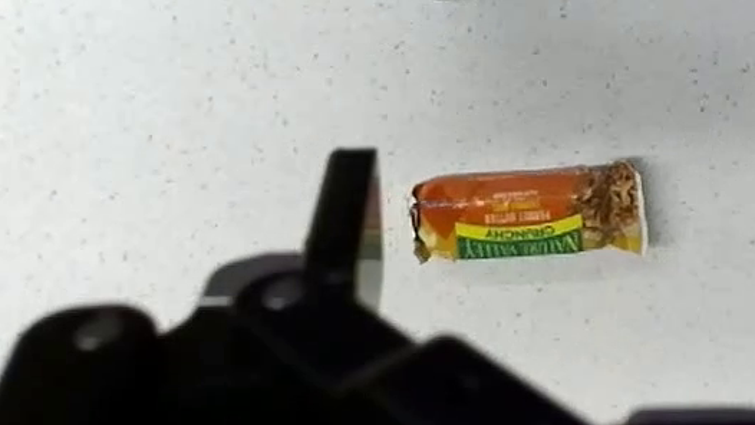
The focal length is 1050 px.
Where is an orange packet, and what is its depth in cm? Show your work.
Location: (497, 216)
Endpoints: (412, 215), (643, 206)
Size in pixels = √((643 − 412)² + (215 − 206)²) = 231 px
Physical size ≈ 12.1 cm
Depth = focal length × physical size ÷ size in pixels = 1050 × 12.1 ÷ 231 = 55.0 cm
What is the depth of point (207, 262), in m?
0.587
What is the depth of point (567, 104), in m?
0.553
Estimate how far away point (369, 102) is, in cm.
55.5
